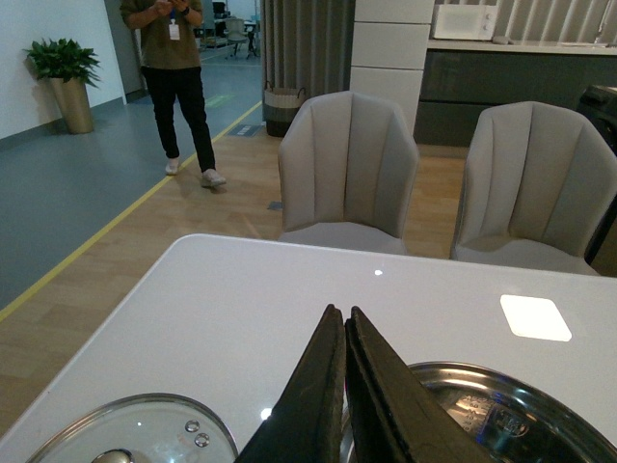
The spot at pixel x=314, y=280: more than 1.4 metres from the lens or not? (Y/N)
N.
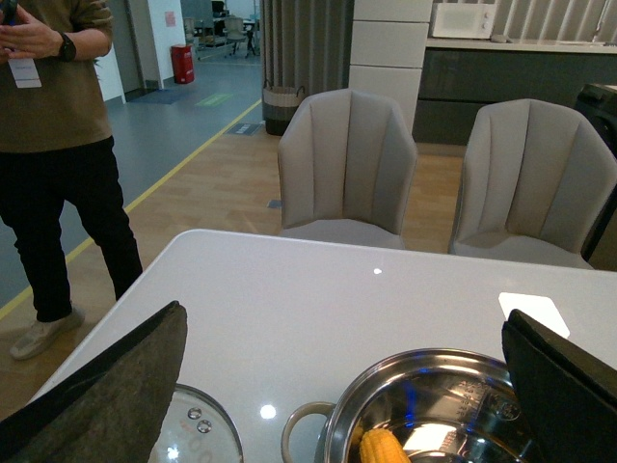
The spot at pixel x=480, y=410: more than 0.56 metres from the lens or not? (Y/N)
N.
